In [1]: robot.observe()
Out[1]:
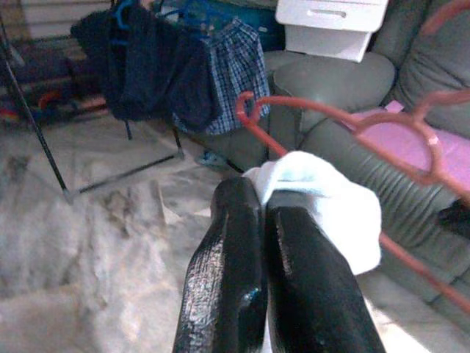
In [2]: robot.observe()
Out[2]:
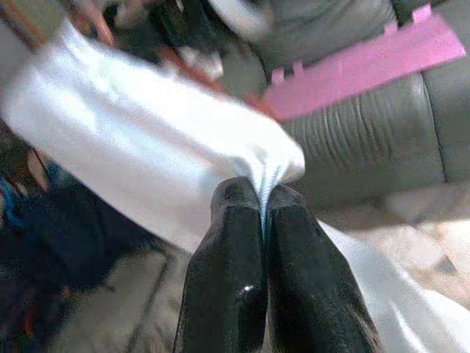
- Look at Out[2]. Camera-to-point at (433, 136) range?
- 725 mm.
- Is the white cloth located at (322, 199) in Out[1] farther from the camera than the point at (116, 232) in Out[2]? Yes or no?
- No.
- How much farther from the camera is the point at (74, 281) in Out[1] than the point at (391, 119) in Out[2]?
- 169 mm.
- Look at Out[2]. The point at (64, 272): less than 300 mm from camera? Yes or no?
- No.
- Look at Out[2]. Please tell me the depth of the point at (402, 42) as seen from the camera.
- 870 mm.
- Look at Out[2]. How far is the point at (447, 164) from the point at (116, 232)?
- 939 mm.
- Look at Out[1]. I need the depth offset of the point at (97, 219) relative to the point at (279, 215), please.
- 1027 mm.
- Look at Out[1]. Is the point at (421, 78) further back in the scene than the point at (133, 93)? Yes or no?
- Yes.
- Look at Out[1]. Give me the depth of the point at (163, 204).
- 1182 mm.
